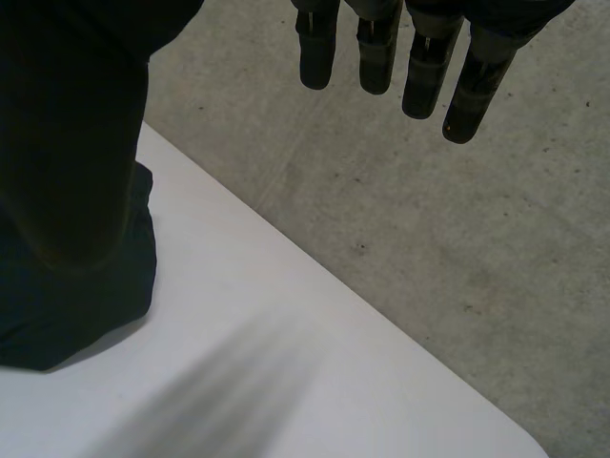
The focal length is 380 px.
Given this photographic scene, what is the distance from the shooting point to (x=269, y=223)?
72.5 centimetres

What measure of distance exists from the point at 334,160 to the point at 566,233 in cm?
37.8

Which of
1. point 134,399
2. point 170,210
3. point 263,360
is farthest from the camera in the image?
point 170,210

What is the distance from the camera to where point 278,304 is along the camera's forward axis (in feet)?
1.839

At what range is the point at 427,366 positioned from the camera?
2.040 ft

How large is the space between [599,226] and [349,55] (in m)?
0.461

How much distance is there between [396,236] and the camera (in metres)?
0.649

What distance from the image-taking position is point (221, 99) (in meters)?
0.733

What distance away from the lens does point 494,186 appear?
0.580 metres

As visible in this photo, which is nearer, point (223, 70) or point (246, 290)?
point (246, 290)

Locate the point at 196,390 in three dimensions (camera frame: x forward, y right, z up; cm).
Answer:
(40.3, -11.3, -17.7)

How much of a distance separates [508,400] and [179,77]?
0.852 m

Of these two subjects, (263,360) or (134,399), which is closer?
(134,399)

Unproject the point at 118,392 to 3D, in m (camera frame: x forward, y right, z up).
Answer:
(0.362, -0.178, -0.162)

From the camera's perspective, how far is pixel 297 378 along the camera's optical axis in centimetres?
47.9

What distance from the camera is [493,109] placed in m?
0.563

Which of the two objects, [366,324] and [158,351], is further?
[366,324]

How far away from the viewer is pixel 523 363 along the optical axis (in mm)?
605

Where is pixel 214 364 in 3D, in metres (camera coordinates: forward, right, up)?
(0.435, -0.101, -0.162)

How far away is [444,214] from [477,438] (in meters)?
0.342

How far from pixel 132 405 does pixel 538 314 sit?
1.911ft

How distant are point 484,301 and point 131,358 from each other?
1.730 feet

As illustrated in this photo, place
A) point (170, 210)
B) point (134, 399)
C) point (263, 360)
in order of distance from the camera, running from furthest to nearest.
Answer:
point (170, 210), point (263, 360), point (134, 399)
